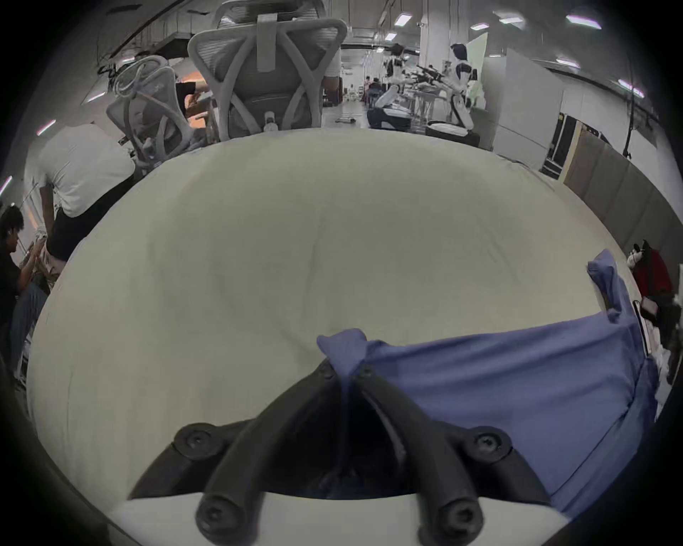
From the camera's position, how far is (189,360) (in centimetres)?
11.5

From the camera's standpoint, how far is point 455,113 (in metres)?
1.775

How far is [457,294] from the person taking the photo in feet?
0.506

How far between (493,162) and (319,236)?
638mm

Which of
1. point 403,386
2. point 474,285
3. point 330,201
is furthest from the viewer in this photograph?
point 330,201

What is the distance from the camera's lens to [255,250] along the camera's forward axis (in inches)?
7.49

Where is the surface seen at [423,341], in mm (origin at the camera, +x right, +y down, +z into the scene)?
(56, 47, 130)

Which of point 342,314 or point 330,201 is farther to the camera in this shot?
point 330,201

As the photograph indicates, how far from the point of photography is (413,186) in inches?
11.09

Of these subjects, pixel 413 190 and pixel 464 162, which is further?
pixel 464 162

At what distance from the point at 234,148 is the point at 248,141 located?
0.208 ft

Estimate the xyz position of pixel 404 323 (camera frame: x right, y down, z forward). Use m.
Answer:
(0.045, 0.036, 0.139)

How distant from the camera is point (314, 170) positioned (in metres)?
0.317

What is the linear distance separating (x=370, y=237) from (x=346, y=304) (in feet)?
0.268

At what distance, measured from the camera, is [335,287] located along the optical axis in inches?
6.33

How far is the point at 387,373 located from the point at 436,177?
337 millimetres

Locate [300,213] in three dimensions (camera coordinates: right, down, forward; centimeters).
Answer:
(-4.9, -7.1, 22.9)

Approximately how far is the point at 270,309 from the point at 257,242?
0.276ft

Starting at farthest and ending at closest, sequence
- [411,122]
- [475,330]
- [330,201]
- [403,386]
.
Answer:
[411,122]
[330,201]
[475,330]
[403,386]

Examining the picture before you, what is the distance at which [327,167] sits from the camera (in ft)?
1.067

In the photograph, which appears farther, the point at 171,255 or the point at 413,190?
the point at 413,190

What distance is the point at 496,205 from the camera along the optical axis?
0.263m
